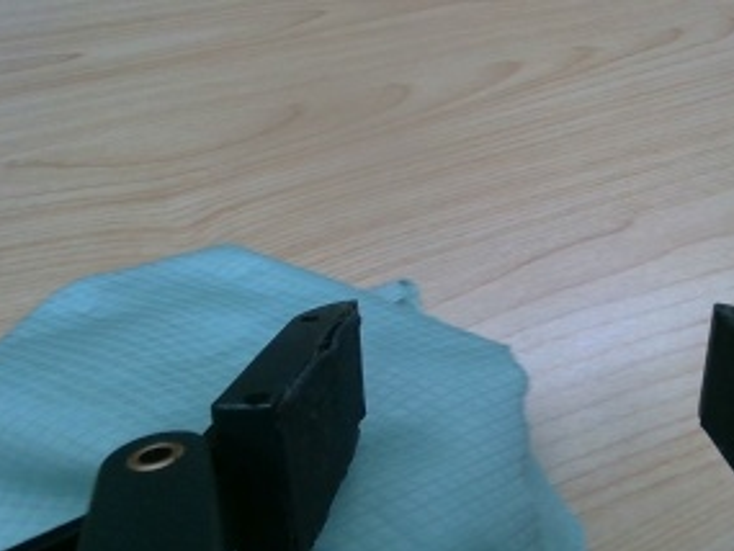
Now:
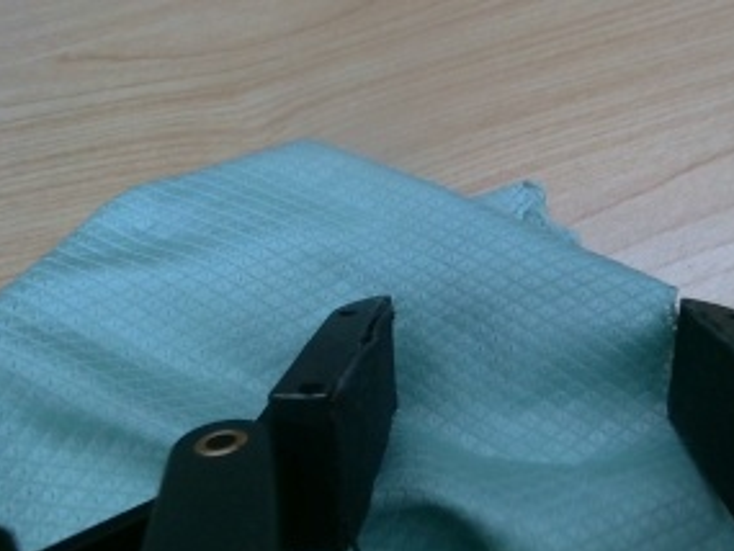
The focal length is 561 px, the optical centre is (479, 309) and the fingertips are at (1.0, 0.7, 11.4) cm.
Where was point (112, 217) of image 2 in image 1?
[59, 305]
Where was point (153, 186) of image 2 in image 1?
[96, 279]
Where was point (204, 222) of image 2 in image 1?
[135, 307]
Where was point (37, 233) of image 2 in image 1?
out of view
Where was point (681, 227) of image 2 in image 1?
[521, 307]
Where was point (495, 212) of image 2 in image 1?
[378, 298]
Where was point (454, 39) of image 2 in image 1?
[352, 156]
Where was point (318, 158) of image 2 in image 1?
[237, 259]
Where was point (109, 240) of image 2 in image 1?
[56, 321]
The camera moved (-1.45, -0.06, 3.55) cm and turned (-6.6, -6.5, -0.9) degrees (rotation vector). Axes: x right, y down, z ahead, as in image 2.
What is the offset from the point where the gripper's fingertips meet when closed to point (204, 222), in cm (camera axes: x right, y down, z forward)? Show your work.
In image 1: (135, 307)
Lens distortion: small, but there's too little parallax to triangulate reliably
Depth by eye ≈ 11.1 cm
Right of the camera = (x − centre x) × depth / focal length = (204 − 479) × 11.1 / 561 = -5.4 cm
Down from the camera = (y − centre y) × depth / focal length = (222 − 309) × 11.1 / 561 = -1.7 cm
From the fingertips = (right, down, depth) − fingertips = (-5.4, -1.7, 11.1) − (1.0, 0.7, 11.4) = (-6.4, -2.4, -0.3) cm
Between the fingers? no
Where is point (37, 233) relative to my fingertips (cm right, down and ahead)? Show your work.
In image 1: out of view, so can't triangulate
Depth by eye ≈ 13.4 cm
Right of the camera ≈ -10.7 cm
Down from the camera ≈ -1.9 cm
From the fingertips = (right, down, depth) − fingertips = (-10.7, -1.9, 13.4) − (1.0, 0.7, 11.4) = (-11.7, -2.6, 2.0) cm
Between the fingers? no
